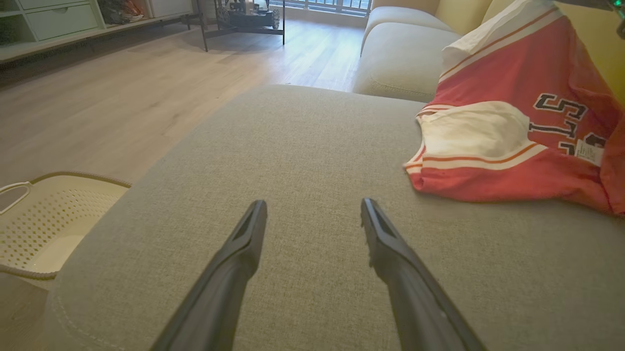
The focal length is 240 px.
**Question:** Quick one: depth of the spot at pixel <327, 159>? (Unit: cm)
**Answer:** About 27.5 cm from the camera.

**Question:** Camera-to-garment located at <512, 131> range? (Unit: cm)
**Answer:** Estimated at 27.1 cm.

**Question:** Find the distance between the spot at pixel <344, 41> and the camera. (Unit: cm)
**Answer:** It's about 250.3 cm away.

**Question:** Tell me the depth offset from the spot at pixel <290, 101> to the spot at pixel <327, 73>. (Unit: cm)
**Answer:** Around 127.0 cm deeper.

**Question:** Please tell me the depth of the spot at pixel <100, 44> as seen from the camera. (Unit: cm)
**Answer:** It's about 182.0 cm away.

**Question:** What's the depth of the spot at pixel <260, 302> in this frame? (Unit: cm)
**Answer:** Estimated at 17.1 cm.

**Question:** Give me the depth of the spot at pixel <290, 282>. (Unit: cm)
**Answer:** Depth: 18.0 cm.

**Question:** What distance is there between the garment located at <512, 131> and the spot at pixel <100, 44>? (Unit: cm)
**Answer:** Just about 270.7 cm.

